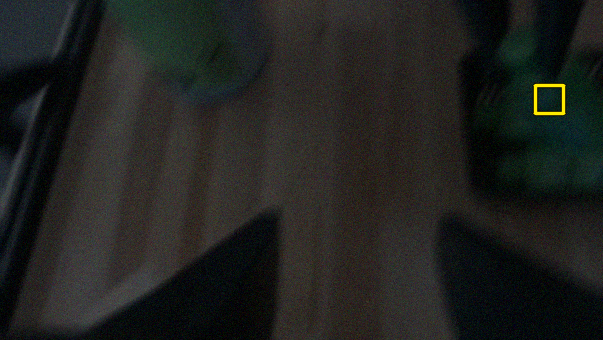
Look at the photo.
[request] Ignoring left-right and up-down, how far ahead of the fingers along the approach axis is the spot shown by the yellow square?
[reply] 18.6 centimeters
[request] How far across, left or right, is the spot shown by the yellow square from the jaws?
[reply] 12.8 centimeters right
